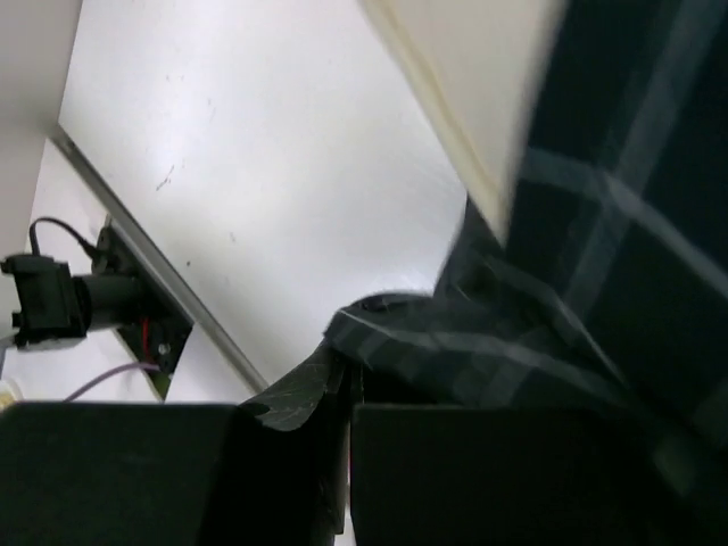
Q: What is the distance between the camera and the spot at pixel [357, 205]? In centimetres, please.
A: The depth is 33.5 cm.
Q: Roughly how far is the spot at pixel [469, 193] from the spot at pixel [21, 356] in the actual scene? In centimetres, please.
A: Approximately 80.9 cm.
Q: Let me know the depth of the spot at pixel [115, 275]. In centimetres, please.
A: Maybe 48.0 cm.
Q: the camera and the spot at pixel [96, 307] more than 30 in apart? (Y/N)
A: N
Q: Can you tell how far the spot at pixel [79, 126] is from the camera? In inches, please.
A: 22.4 in, roughly.
